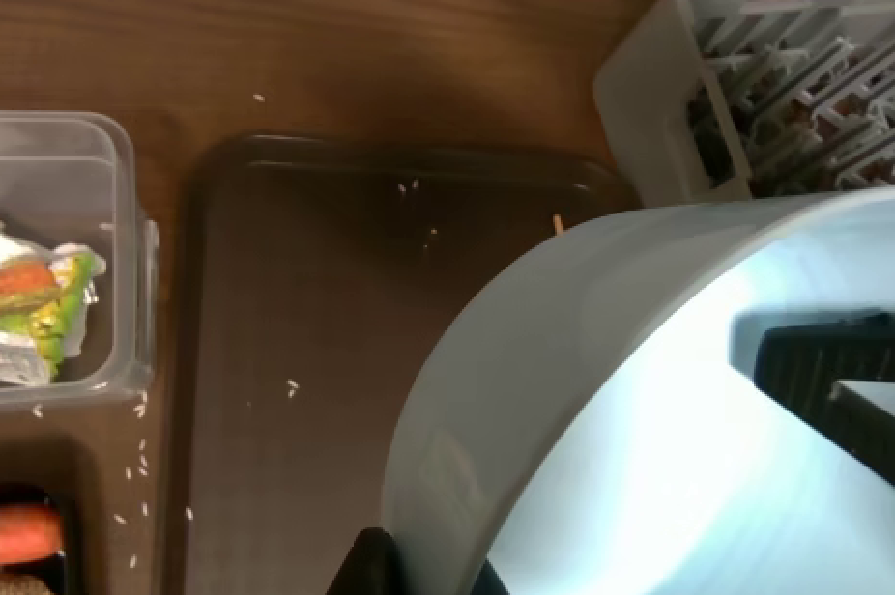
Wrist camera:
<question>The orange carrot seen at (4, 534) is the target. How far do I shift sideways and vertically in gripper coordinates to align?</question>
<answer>204 mm to the left, then 149 mm down</answer>
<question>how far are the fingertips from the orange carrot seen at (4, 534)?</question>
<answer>about 299 mm</answer>
